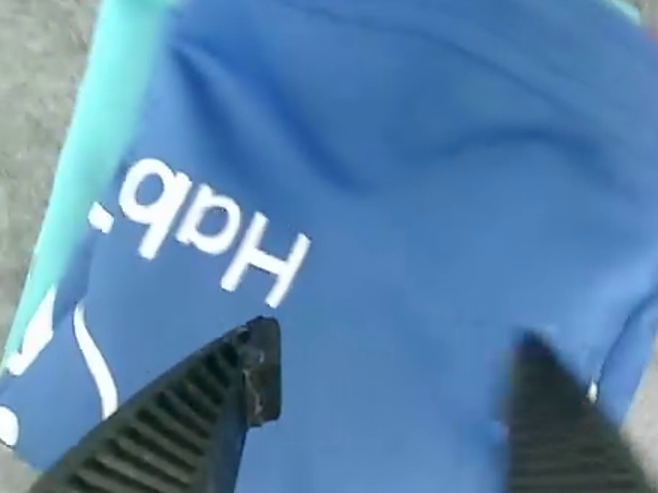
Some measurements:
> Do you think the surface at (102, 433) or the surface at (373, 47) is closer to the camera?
Closer: the surface at (102, 433)
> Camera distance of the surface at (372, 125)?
Approximately 174 millimeters.
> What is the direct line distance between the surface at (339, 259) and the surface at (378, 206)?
Around 17 millimeters, point to point.
